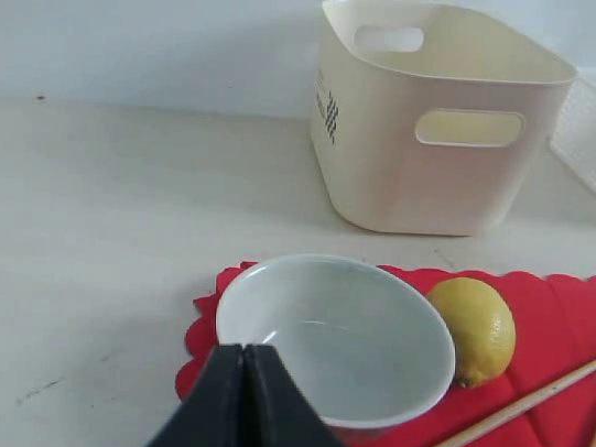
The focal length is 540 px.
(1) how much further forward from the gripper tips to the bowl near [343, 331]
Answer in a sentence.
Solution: Moving straight along its axis, the tool tip reaches the level of the bowl near [343, 331] after 20.5 centimeters.
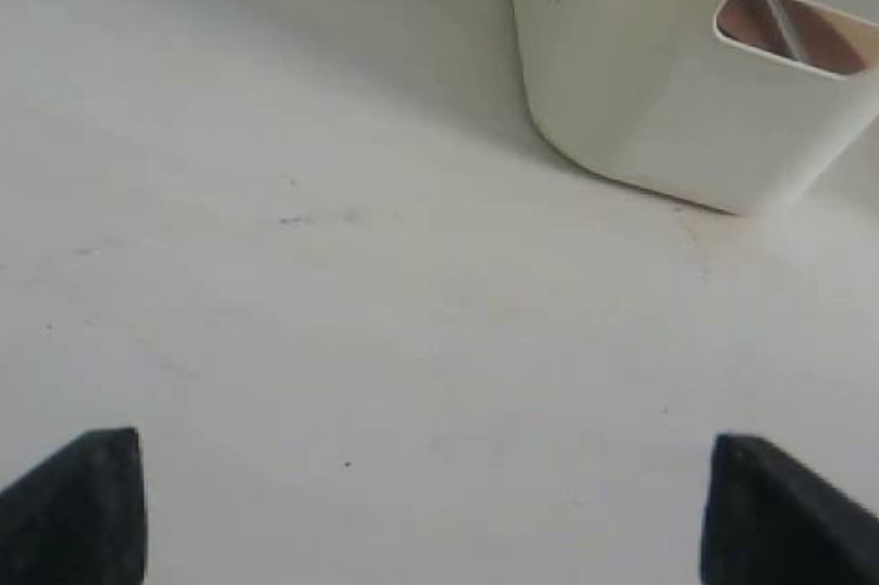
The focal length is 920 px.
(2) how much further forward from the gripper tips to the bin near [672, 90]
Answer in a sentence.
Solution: Moving straight along its axis, the tool tip reaches the level of the bin near [672, 90] after 30.8 centimeters.
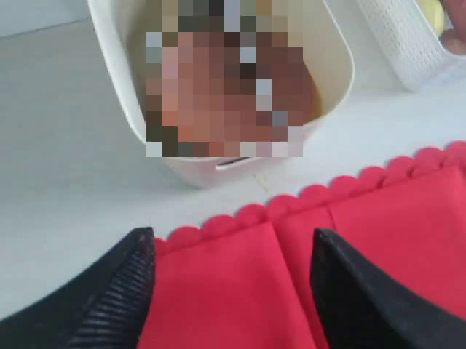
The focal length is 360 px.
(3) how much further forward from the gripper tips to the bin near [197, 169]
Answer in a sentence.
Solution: Moving straight along its axis, the tool tip reaches the level of the bin near [197, 169] after 15.1 centimeters.
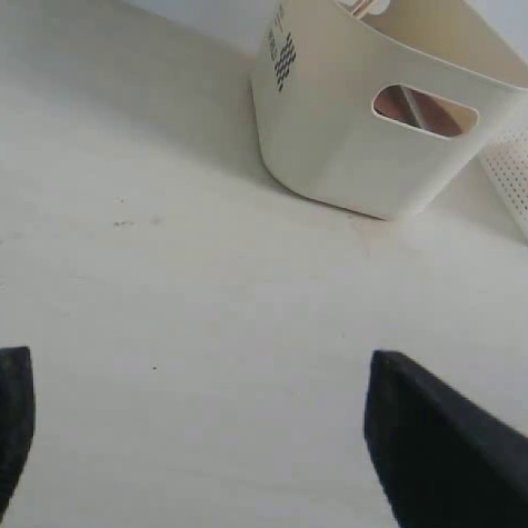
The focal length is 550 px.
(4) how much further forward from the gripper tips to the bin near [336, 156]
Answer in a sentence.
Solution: Moving straight along its axis, the tool tip reaches the level of the bin near [336, 156] after 31.4 centimeters.
